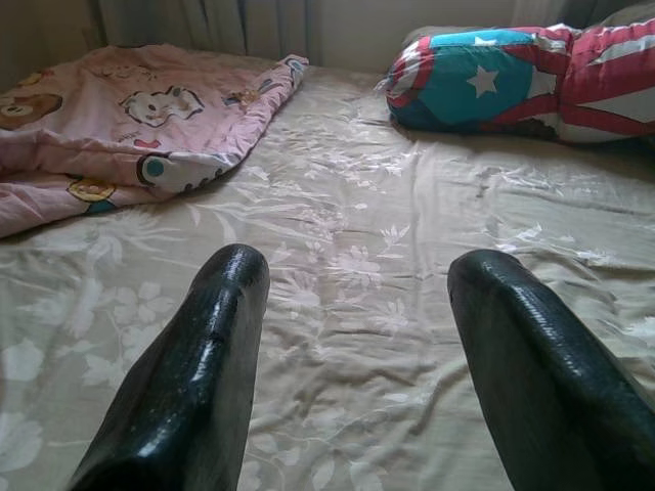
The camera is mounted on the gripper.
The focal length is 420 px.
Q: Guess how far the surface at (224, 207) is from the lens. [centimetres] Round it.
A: 70 cm from the camera.
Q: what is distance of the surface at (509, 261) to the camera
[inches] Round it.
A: The depth is 3 in.
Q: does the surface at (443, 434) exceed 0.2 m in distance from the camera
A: yes
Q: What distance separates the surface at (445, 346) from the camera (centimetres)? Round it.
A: 51 cm.
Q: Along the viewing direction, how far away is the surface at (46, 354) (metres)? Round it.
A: Somewhere near 0.45 m.
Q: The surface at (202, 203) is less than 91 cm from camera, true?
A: yes
